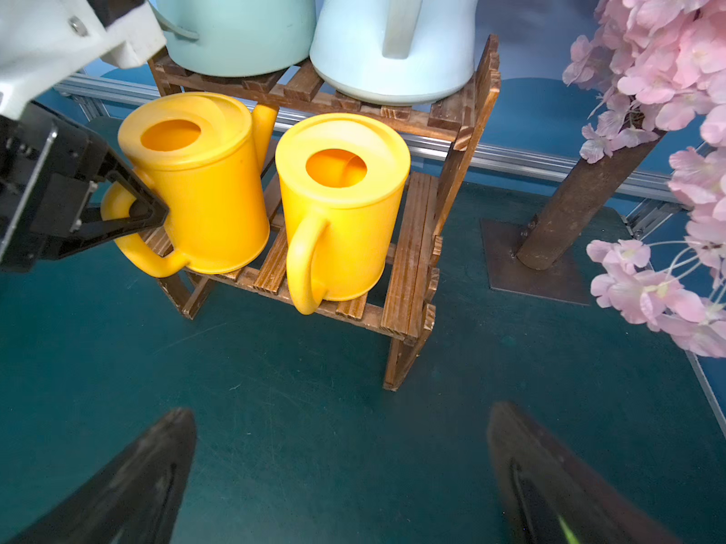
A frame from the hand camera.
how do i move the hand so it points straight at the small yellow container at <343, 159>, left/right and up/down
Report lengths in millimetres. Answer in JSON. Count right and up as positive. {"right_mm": 6, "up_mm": 48}
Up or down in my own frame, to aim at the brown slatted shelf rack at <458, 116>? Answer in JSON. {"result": "up"}
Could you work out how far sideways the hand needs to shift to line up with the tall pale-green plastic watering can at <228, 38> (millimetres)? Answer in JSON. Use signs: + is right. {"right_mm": -84}
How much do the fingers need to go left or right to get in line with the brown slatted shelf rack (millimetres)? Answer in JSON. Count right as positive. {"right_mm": 97}
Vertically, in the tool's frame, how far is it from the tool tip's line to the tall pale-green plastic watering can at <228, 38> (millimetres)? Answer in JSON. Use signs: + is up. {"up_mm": 124}
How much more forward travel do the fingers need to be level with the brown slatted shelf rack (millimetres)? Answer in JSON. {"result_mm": 201}
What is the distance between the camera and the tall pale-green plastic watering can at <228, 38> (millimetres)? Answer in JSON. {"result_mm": 239}
